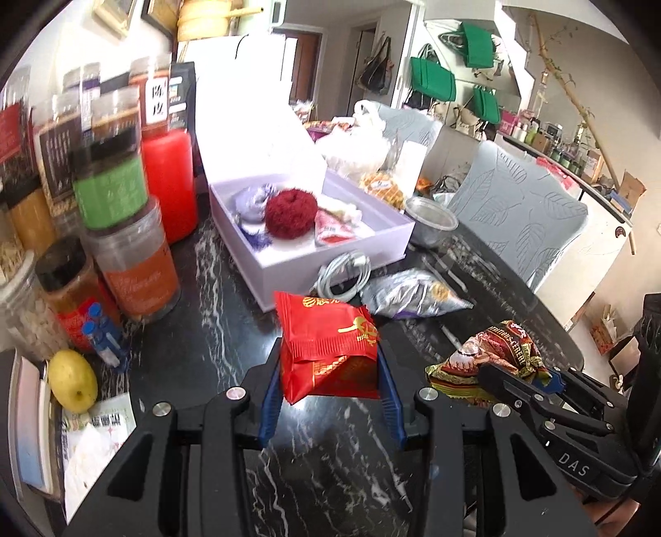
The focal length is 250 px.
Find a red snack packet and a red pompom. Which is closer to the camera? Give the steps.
Red snack packet: at (329, 338), depth ≈ 9.6 cm
Red pompom: at (290, 213), depth ≈ 32.3 cm
Depths: 9.6 < 32.3
Answer: red snack packet
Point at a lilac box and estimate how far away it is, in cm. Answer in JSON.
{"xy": [294, 274], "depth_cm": 25.4}
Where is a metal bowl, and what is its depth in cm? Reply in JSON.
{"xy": [441, 219], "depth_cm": 41.2}
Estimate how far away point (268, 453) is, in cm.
15.7
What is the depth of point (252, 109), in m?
0.434
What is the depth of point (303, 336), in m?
0.095
